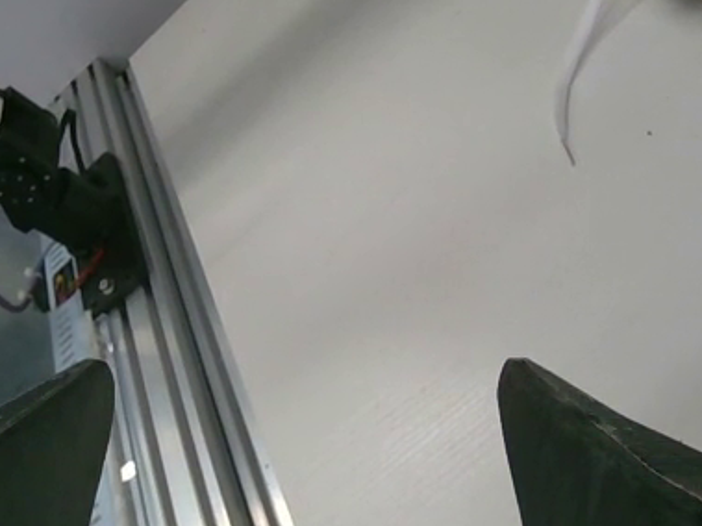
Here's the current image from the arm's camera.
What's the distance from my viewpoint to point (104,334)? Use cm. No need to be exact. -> 61
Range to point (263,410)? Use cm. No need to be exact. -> 47
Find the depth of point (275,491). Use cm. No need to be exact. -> 43
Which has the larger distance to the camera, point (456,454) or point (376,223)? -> point (376,223)
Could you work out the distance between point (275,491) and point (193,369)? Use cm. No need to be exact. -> 13
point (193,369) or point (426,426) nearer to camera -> point (426,426)
